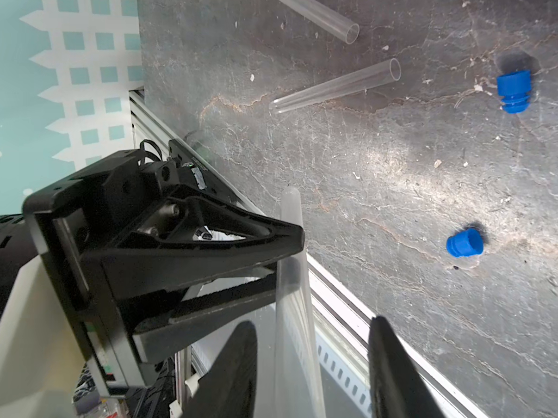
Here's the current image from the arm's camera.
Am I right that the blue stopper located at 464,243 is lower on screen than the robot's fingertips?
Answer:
No.
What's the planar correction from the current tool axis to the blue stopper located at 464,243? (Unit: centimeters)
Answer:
Right: 10.5 cm; down: 4.8 cm.
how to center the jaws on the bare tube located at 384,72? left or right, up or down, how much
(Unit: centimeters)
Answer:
Right: 5.5 cm; up: 4.5 cm.
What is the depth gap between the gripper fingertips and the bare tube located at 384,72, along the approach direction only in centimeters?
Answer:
17.2 cm.
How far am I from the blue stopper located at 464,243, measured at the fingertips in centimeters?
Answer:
15.6 cm.
